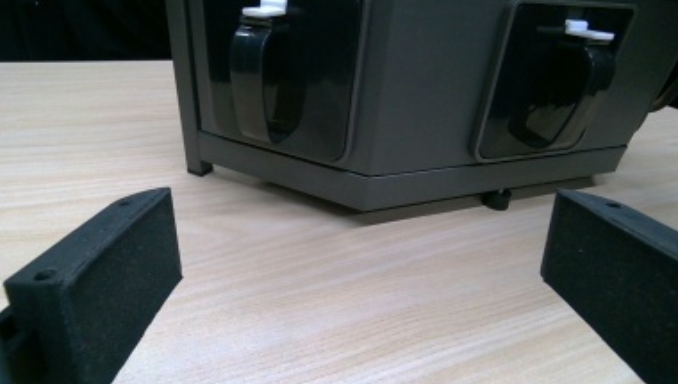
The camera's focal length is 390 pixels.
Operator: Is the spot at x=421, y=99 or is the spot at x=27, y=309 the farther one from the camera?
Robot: spot at x=421, y=99
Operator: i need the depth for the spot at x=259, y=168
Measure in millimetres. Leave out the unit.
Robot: 256
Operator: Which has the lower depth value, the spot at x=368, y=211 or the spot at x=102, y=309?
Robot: spot at x=102, y=309
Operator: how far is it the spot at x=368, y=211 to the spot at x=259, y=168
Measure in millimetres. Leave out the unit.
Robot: 78
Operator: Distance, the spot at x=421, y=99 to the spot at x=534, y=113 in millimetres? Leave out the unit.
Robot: 81
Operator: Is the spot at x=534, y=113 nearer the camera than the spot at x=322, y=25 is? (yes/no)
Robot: no
